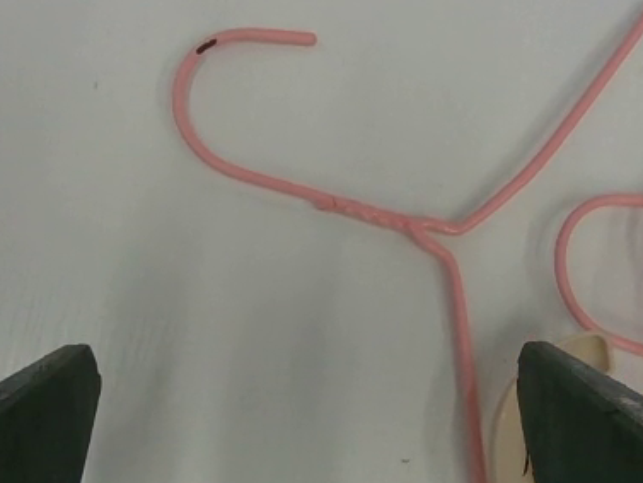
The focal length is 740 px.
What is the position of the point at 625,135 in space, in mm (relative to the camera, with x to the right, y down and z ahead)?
(110, -38, 268)

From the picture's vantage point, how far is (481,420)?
0.234m

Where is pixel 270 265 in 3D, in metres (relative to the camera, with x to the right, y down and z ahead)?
(-0.016, 0.008, 0.233)

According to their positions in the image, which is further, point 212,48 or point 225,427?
point 212,48

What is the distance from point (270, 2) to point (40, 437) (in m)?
0.181

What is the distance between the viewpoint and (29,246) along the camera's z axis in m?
0.221

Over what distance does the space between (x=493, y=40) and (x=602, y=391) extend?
0.183m

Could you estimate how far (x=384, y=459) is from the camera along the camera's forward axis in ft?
0.740

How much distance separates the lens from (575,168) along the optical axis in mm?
261

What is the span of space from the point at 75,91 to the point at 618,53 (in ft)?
0.631

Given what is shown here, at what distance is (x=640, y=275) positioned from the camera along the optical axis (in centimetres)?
25.6

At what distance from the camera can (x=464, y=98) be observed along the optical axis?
0.259 meters

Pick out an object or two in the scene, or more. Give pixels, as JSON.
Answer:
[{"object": "thin pink wire hanger", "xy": [457, 222]}]

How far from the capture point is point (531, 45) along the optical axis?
0.884 feet

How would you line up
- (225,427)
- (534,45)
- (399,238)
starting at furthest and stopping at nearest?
(534,45) > (399,238) > (225,427)

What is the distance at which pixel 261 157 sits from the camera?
0.241 m

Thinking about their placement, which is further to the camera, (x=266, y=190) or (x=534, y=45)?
(x=534, y=45)

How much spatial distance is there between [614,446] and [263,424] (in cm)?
13.6
